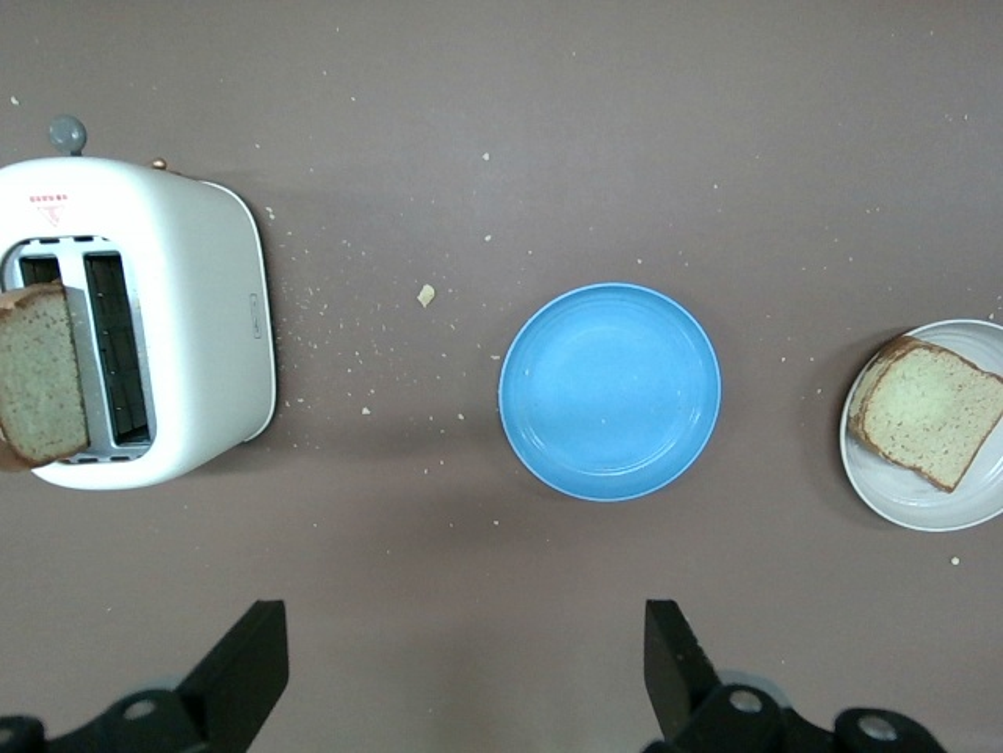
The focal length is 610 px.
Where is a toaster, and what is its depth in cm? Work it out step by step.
Position in the image: (151, 250)
Edge pixels: (120, 162), (155, 482)
Size in the image = √((155 − 120)² + (482 − 162)²) = 322 px
Physical size ≈ 21.1 cm
Distance = focal length × physical size / size in the image = 610 × 21.1 / 322 = 40.0 cm
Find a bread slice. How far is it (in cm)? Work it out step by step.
Position in the image: (925, 407)
Edge pixels: (895, 464), (955, 354)
Size in the image = √((955 − 895)² + (464 − 354)²) = 125 px
Physical size ≈ 10.7 cm
Distance = focal length × physical size / size in the image = 610 × 10.7 / 125 = 52.2 cm
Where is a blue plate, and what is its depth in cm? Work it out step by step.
Position in the image: (611, 375)
Edge pixels: (499, 392), (720, 392)
Size in the image = 720 − 499 = 221 px
Physical size ≈ 19.9 cm
Distance = focal length × physical size / size in the image = 610 × 19.9 / 221 = 54.9 cm
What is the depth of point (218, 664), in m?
0.118
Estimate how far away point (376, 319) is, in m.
0.553
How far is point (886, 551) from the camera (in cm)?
59.1
